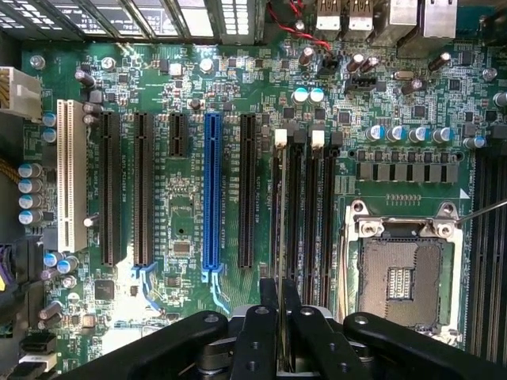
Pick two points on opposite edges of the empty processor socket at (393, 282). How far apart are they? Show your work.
True size ≈ 4.9 cm
Endpoints: (360, 281), (438, 284)
Size in the image = sqrt((438 - 360)^2 + (284 - 281)^2) = 78 px
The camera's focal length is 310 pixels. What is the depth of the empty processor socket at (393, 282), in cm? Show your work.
Depth = focal length * true size / size in the image = 310 * 4.9 / 78 = 19.5 cm
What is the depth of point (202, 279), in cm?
17.7
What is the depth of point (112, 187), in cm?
18.0
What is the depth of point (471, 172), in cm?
18.9
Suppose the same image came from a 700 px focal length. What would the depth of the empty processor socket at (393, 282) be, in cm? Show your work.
Depth = focal length * true size / size in the image = 700 * 4.9 / 78 = 44.0 cm
